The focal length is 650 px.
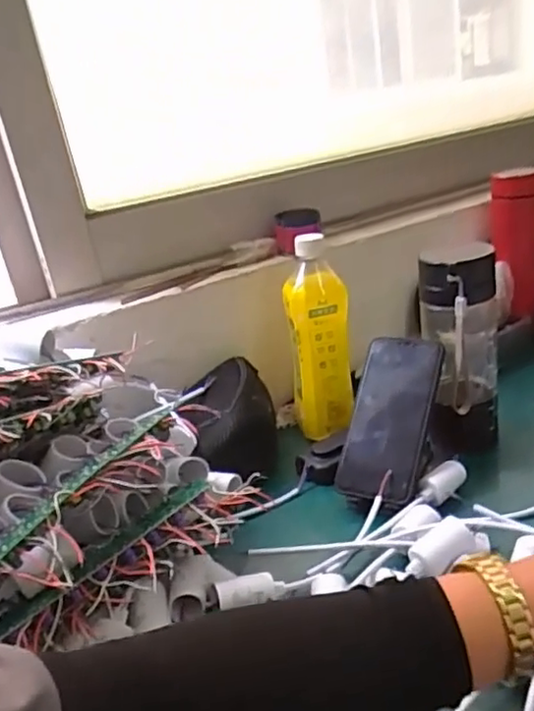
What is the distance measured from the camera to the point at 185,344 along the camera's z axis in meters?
0.733

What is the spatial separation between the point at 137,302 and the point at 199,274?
0.313ft

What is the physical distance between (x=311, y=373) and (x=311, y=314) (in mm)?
71

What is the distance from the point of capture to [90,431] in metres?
0.514

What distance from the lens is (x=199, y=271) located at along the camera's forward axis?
2.487ft

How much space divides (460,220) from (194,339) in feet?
1.263

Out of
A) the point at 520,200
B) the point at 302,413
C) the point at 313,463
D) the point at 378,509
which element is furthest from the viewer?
the point at 520,200

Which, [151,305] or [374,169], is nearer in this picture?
[151,305]

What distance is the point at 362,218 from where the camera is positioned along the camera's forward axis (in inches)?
33.86

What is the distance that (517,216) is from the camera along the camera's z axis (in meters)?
0.821

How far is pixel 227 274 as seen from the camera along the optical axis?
755mm

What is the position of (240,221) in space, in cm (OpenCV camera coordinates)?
(-3.1, -15.6, 76.8)

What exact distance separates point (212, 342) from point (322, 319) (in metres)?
0.144

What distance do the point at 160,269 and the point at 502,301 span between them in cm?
43.6

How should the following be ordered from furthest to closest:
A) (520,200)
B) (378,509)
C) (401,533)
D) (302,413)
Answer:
(520,200), (302,413), (378,509), (401,533)

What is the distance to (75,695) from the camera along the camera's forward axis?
0.883 feet

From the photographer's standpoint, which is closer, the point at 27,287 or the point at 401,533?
the point at 401,533

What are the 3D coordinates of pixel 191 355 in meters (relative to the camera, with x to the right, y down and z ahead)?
(-0.086, 0.000, 0.742)

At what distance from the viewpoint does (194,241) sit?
0.753m

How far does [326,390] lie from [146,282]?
238mm

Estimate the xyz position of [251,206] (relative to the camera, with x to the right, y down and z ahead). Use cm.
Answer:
(-1.8, -17.4, 77.2)

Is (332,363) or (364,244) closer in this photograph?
(332,363)

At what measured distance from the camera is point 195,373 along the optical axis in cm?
75.7
